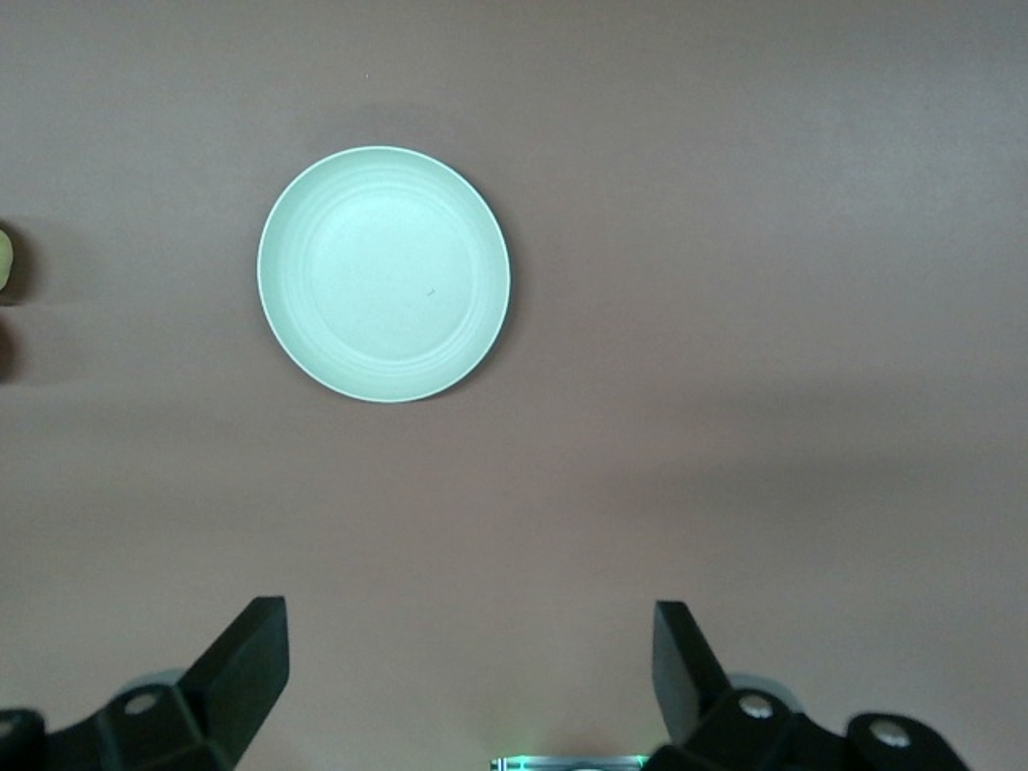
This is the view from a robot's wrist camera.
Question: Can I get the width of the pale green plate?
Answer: About 22.5 centimeters.

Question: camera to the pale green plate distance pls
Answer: About 57.1 centimeters.

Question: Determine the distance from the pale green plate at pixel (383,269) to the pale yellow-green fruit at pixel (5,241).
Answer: About 33.7 centimeters.

